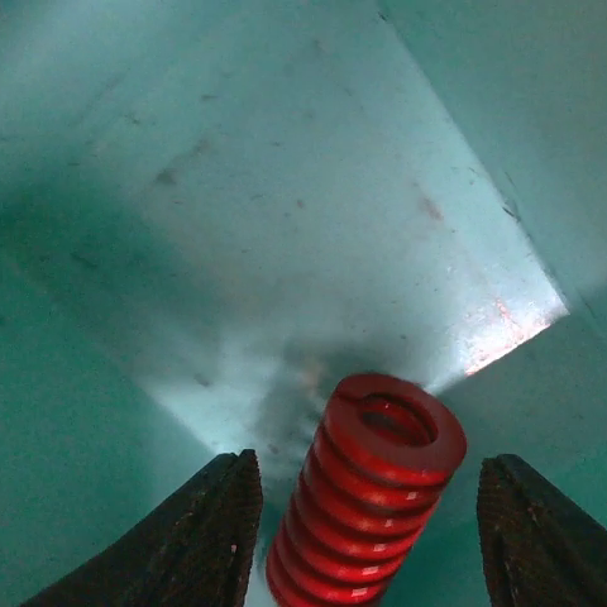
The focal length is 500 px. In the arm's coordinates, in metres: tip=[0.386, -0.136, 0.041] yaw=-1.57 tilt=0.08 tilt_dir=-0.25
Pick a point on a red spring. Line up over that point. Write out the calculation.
Red spring: pixel (406, 424)
Spot straight below the gripper: (374, 476)
Gap right in the image ≈ 0.008 m
Gap up in the image ≈ 0.000 m
Image right, in the arm's axes = (cos(yaw), sin(yaw)) = (cos(-1.57), sin(-1.57)) = (0.001, -1.000)
Image up, in the arm's axes = (-sin(yaw), cos(yaw)) = (1.000, 0.001)
Move = gap right × image right + gap up × image up = 0.008 × (0.001, -1.000) + 0.000 × (1.000, 0.001) = (0.000, -0.008) m
Goal = tip + move = (0.386, -0.136) + (0.000, -0.008) = (0.386, -0.144) m
Distance to move = √(0.000² + (-0.008)²) = 0.008 m
Lined up before the move (within 0.02 m)? 0.008 < 0.02, so yes
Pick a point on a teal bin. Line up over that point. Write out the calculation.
Teal bin: pixel (234, 205)
Spot straight below the gripper: (374, 476)
Gap right in the image ≈ -0.027 m
Gap up in the image ≈ 0.050 m
Image right, in the arm's axes = (cos(yaw), sin(yaw)) = (cos(-1.57), sin(-1.57)) = (0.001, -1.000)
Image up, in the arm's axes = (-sin(yaw), cos(yaw)) = (1.000, 0.001)
Move = gap right × image right + gap up × image up = -0.027 × (0.001, -1.000) + 0.050 × (1.000, 0.001) = (0.050, 0.027) m
Goal = tip + move = (0.386, -0.136) + (0.050, 0.027) = (0.436, -0.109) m
Distance to move = √(0.050² + 0.027²) = 0.057 m
Lined up before the move (within 0.02 m)? 0.057 ≥ 0.02, so no
